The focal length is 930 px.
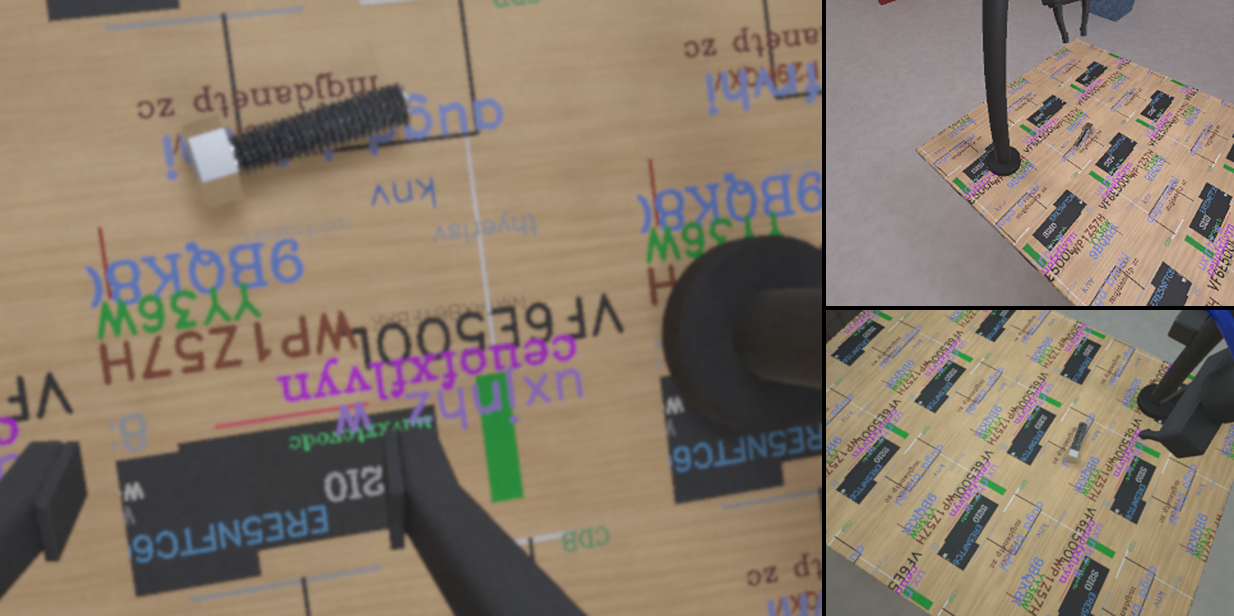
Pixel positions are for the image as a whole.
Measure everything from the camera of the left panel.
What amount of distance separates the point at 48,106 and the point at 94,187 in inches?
1.53

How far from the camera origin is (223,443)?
1.321ft

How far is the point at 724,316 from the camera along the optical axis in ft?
1.40

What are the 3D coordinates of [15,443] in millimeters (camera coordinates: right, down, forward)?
(-169, 58, 386)

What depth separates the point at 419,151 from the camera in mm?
420

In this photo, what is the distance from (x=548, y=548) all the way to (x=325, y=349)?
138 mm

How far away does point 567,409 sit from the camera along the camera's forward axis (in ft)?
1.42

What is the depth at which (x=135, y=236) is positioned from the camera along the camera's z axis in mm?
396

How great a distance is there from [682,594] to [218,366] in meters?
0.24

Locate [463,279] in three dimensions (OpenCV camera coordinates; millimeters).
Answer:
(23, -12, 423)

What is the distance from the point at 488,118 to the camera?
0.43 metres

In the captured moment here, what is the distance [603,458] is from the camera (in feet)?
1.43

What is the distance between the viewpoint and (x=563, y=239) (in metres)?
0.43

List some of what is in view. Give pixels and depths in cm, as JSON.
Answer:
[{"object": "bolt", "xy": [287, 139], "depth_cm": 38.5}]
